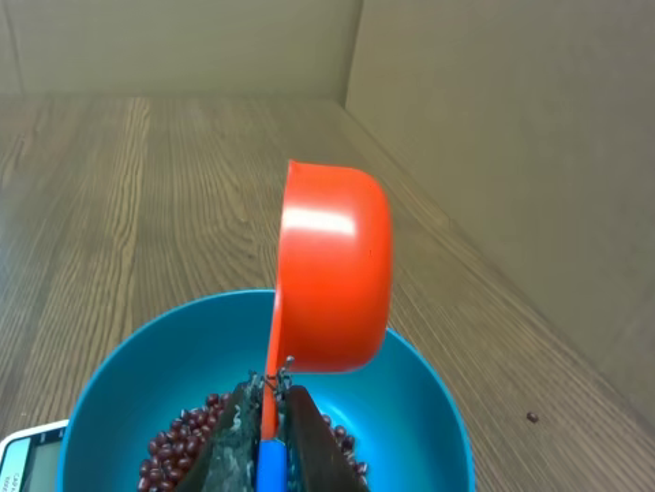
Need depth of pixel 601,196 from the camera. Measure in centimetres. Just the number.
37.7
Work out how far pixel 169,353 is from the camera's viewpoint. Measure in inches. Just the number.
9.1
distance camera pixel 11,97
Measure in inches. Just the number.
29.5
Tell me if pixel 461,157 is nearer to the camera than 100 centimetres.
yes
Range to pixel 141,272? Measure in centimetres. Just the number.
40.6
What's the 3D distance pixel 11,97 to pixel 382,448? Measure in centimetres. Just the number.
87.7
